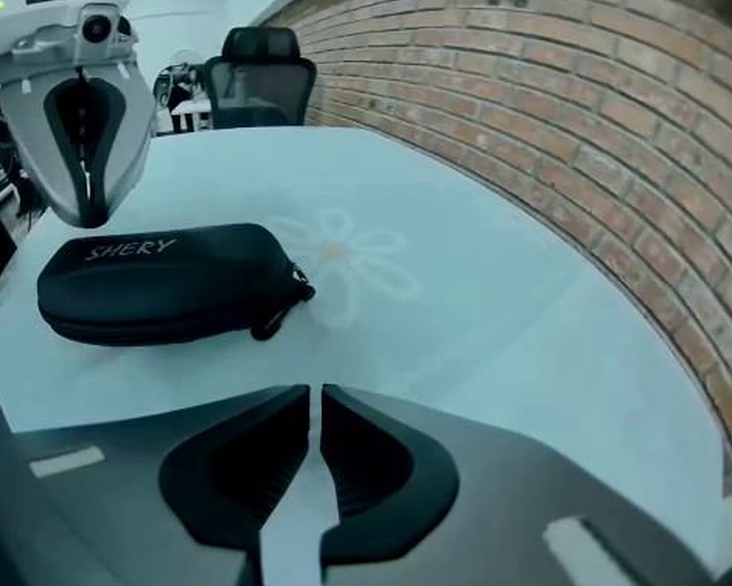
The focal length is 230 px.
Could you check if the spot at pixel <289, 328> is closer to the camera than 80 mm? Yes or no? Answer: no
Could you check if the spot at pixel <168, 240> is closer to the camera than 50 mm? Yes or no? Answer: no
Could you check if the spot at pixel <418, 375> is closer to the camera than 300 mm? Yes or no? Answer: yes
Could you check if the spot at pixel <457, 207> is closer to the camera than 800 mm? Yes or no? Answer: yes
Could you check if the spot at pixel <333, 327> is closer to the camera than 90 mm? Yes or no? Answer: no
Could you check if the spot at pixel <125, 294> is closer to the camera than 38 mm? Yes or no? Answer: no
